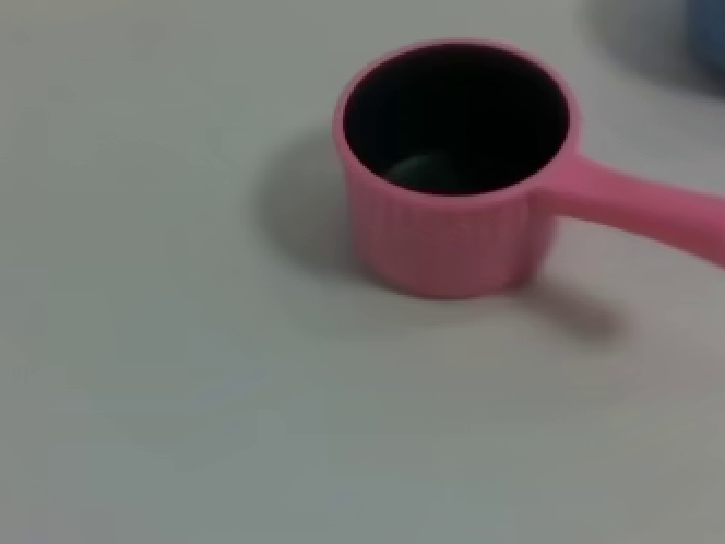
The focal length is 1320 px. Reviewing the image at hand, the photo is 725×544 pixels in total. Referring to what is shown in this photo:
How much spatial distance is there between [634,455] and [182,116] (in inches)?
9.63

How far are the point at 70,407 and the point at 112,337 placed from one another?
3.4cm

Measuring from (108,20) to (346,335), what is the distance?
8.74 inches

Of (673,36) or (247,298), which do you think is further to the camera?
(673,36)

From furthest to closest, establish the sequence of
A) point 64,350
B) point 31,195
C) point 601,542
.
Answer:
point 31,195, point 64,350, point 601,542

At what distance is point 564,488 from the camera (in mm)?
436

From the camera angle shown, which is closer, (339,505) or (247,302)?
(339,505)

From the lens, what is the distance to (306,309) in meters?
0.494

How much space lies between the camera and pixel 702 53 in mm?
581

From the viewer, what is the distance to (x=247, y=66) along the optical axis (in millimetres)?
590

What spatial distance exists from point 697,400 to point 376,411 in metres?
0.110

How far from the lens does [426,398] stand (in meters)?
0.463

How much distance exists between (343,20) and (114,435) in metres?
0.242

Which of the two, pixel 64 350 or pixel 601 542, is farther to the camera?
pixel 64 350

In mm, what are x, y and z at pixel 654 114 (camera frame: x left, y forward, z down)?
(-121, 559, -65)

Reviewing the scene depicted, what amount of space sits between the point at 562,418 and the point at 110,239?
0.627 feet

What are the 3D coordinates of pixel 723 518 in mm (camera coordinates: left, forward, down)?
(-115, 427, 79)

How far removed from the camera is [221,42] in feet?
1.976

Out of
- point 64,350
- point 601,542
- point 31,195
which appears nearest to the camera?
point 601,542

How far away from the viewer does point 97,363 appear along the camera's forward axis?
0.479 m

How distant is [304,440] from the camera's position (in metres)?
0.453

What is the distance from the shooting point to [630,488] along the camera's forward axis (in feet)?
1.429

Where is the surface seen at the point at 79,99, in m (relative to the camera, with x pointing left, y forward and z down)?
(0.123, 0.579, -0.075)
